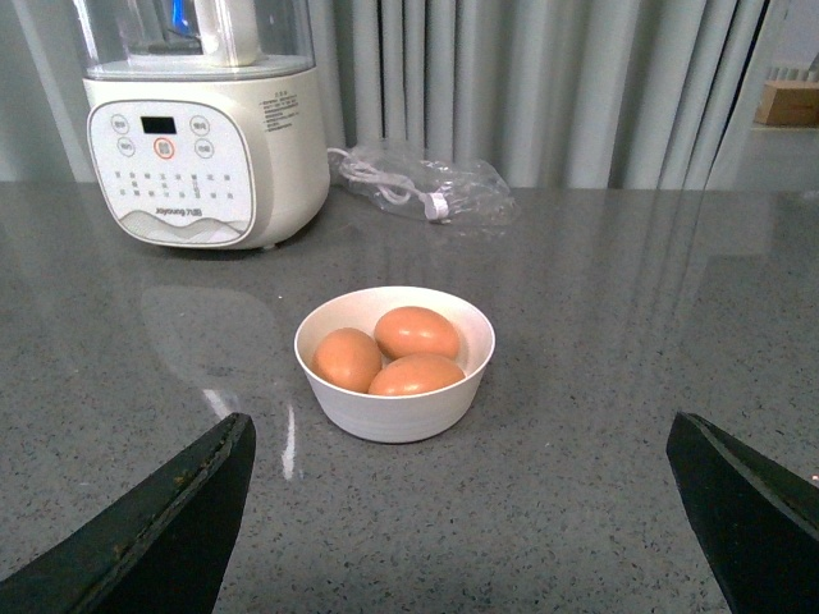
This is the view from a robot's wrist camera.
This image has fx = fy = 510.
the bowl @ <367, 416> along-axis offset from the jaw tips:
0.130 m
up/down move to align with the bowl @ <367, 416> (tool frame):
0.112 m down
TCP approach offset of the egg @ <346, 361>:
0.164 m
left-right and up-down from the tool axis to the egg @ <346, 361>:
0.045 m to the left, 0.101 m down
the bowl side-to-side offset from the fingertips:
0.031 m to the left
